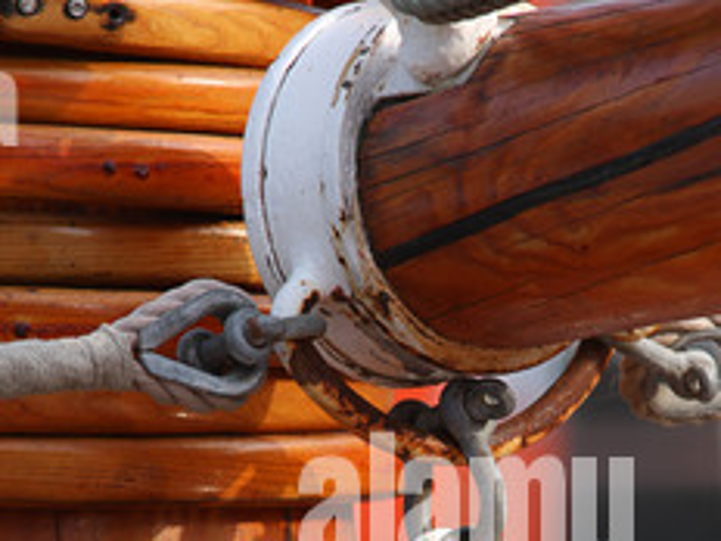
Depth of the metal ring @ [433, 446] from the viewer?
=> 5.0 ft
